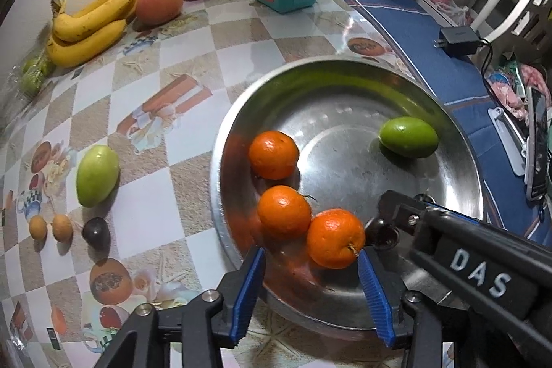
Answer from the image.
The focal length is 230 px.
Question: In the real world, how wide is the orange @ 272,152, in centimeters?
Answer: About 3.5 cm.

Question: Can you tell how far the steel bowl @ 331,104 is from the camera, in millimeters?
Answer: 213 mm.

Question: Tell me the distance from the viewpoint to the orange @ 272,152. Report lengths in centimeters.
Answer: Somewhere near 15.8 cm.

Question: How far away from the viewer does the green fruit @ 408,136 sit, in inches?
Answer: I'd say 7.3 in.

